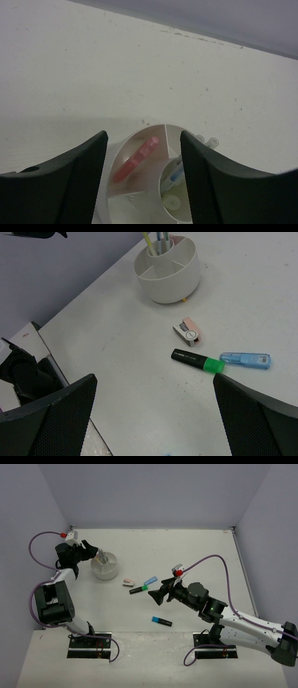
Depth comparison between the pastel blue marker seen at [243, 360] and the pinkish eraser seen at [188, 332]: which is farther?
the pinkish eraser

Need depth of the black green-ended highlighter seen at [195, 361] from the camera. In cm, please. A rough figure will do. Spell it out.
thirty-seven centimetres

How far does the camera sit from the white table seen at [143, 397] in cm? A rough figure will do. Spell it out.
thirty-nine centimetres

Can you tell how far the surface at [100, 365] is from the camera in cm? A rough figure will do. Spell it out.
forty-seven centimetres

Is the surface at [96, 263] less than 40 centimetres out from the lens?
no

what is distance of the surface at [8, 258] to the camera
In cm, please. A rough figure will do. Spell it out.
fifty-five centimetres

